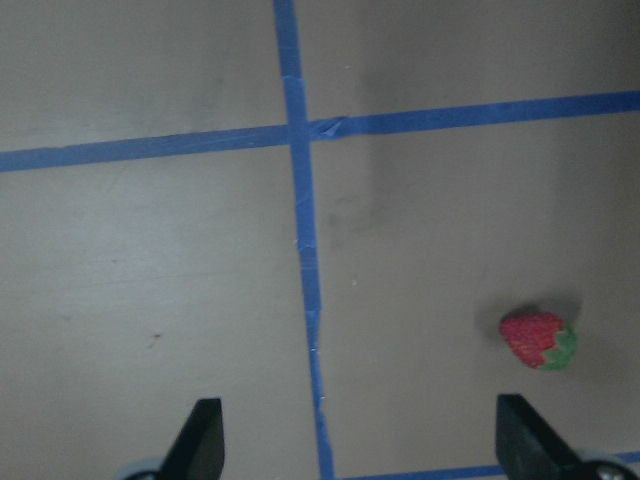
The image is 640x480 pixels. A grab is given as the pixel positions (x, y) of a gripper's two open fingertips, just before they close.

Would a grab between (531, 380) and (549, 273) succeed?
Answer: Yes

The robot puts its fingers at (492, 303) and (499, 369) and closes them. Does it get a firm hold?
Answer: No

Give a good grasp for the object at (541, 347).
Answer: [[482, 338], [582, 318]]

